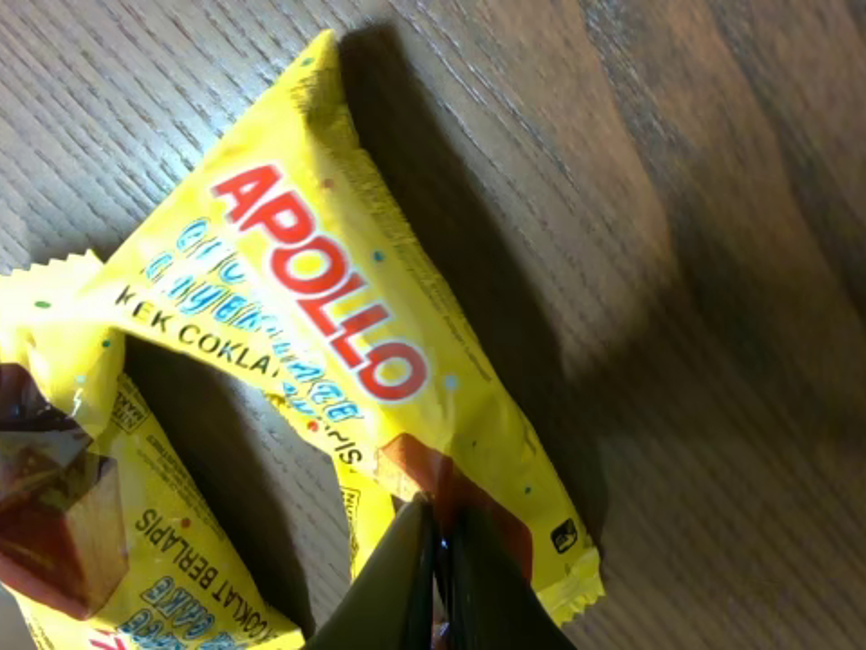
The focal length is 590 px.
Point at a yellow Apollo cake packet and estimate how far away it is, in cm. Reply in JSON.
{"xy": [273, 277], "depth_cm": 8.4}
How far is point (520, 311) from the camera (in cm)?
10.2
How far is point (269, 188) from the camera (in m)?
0.08
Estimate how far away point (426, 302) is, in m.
0.09
